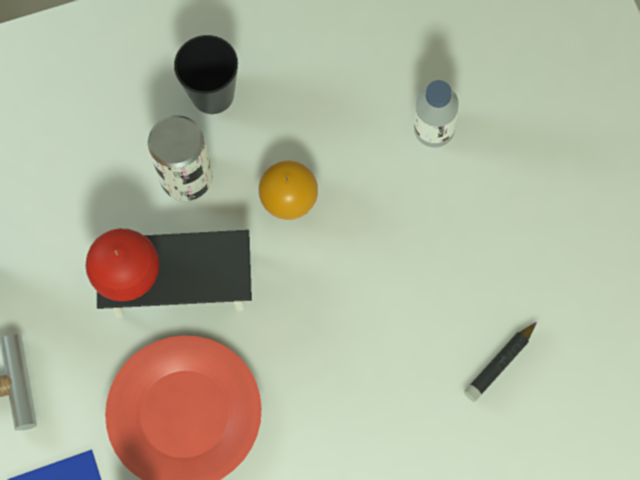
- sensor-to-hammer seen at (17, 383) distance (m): 1.78
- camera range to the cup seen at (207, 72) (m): 1.92
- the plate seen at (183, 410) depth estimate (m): 1.79
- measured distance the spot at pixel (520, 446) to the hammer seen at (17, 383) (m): 0.59
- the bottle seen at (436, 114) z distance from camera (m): 1.81
